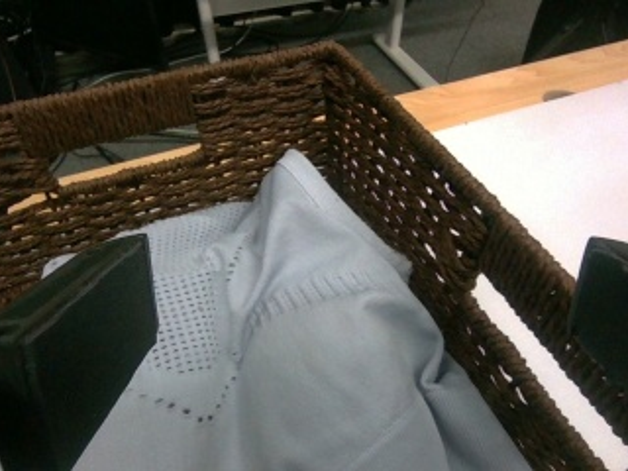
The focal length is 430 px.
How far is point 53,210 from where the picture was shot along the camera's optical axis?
24.3 cm

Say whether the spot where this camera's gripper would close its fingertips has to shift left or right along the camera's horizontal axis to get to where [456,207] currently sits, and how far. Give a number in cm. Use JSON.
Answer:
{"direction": "right", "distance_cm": 4.7}

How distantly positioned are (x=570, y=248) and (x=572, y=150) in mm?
121

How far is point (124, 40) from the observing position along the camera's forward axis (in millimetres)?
1466

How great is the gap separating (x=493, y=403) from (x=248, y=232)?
5.78 inches

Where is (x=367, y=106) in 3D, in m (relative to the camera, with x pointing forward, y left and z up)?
(0.223, -0.028, 0.067)

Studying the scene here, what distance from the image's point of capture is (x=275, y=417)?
0.171 meters

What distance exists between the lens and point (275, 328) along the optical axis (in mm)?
190

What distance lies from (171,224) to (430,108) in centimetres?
31.7

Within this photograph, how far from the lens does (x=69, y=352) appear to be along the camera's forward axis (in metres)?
0.064

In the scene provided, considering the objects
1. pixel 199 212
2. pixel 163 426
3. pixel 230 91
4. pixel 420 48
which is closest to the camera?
pixel 163 426

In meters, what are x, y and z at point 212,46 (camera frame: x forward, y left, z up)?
(1.497, 0.353, 0.664)

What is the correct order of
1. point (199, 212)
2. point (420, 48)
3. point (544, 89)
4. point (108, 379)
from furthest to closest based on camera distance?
point (420, 48), point (544, 89), point (199, 212), point (108, 379)

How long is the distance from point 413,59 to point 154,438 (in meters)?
1.853

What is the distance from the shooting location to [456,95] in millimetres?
466

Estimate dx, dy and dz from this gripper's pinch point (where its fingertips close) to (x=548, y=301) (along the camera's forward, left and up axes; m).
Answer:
(0.025, -0.065, -0.014)

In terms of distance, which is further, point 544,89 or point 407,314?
point 544,89

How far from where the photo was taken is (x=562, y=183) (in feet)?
1.111

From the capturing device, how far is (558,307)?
0.442 ft

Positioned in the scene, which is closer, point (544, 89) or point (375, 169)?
point (375, 169)

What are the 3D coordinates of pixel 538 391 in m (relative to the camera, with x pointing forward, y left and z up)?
(0.160, -0.086, -0.060)

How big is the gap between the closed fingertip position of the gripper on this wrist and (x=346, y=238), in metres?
0.096

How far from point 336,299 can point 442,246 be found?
54 mm

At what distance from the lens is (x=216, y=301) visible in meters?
0.207

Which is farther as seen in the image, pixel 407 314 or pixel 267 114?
pixel 267 114

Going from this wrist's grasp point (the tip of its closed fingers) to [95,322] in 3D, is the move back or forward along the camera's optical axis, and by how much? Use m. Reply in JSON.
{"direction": "back", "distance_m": 0.043}

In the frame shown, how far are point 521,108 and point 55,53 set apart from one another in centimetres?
183.2
